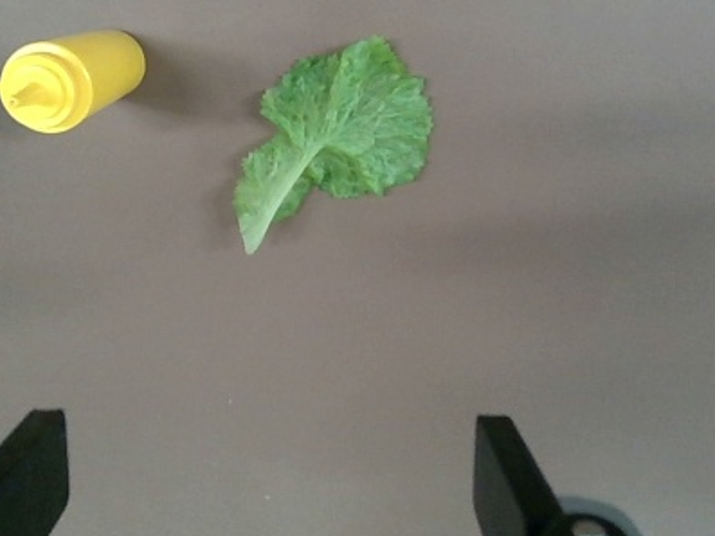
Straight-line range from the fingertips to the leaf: 34.4 centimeters.
